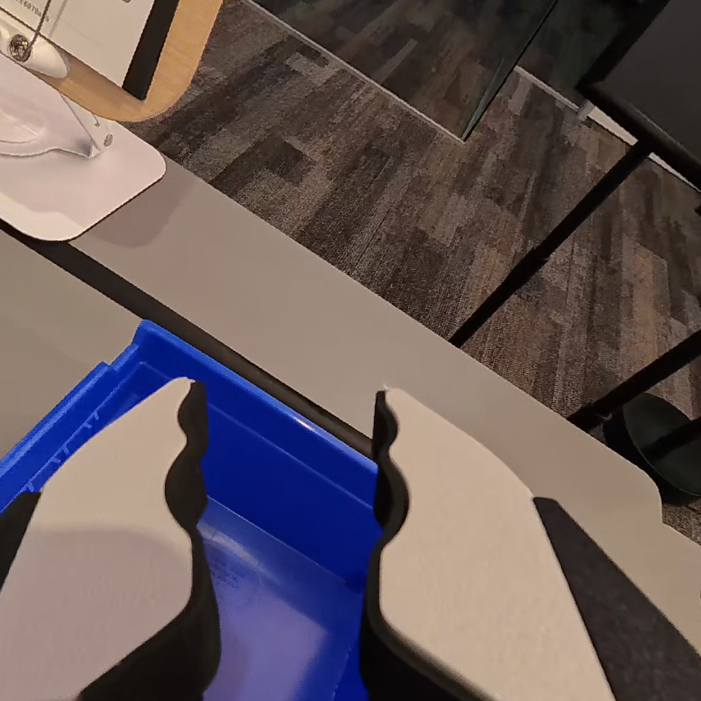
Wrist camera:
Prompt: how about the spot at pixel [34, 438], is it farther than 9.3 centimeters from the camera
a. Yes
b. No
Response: a

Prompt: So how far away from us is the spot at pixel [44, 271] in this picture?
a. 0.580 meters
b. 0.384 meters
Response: b

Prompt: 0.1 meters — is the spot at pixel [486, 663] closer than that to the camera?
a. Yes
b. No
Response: a

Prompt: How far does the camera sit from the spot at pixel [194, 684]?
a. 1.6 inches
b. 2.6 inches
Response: b

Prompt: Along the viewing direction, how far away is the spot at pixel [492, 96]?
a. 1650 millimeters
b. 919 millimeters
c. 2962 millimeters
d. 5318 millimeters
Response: c

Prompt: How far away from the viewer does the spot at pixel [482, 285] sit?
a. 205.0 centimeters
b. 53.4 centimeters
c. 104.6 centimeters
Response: a

